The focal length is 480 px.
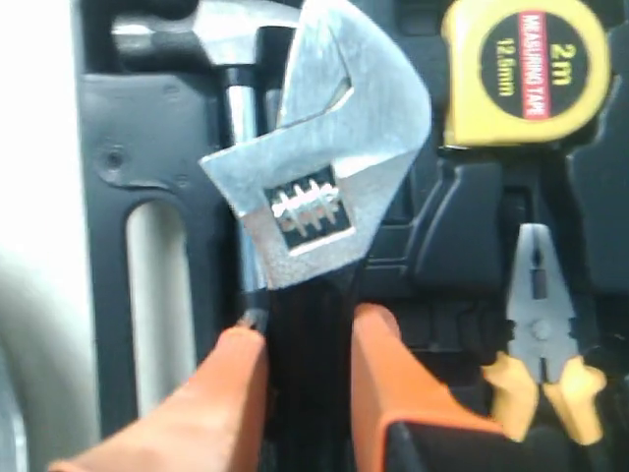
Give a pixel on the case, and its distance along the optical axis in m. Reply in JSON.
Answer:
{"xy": [128, 129], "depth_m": 0.183}

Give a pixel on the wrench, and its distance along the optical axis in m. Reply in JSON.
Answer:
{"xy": [319, 147], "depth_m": 0.100}

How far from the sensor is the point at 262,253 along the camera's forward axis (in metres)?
0.10

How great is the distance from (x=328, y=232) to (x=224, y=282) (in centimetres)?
9.2

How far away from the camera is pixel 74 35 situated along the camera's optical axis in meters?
0.18

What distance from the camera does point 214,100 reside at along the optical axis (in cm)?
18.6

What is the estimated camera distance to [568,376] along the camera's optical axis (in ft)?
0.61

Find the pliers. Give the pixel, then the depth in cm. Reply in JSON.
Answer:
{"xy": [538, 324], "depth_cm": 18.8}

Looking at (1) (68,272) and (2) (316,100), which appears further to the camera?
(1) (68,272)

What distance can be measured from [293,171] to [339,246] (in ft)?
0.06

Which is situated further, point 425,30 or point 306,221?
point 425,30

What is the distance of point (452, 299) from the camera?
18.8cm

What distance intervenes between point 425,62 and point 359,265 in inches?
4.22

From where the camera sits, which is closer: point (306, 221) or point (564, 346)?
point (306, 221)

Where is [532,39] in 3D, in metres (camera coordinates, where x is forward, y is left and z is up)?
(0.179, -0.080, 0.065)

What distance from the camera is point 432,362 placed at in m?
0.19

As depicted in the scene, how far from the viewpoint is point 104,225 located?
0.18 metres

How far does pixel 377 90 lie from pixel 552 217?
4.85 inches

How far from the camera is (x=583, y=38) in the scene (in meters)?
0.18

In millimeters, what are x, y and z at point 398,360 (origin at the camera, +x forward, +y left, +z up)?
(92, -16, -27)

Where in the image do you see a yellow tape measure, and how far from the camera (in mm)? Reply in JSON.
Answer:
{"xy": [521, 69], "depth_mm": 179}
